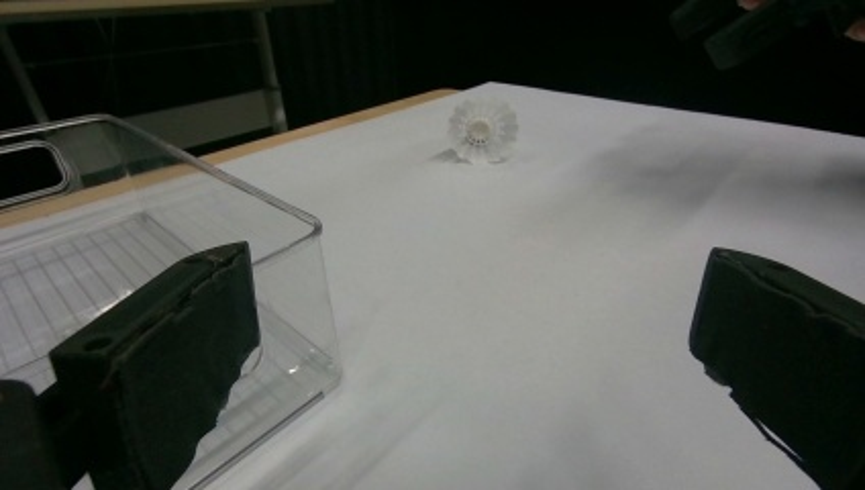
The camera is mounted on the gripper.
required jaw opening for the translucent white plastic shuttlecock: 6.2 cm.
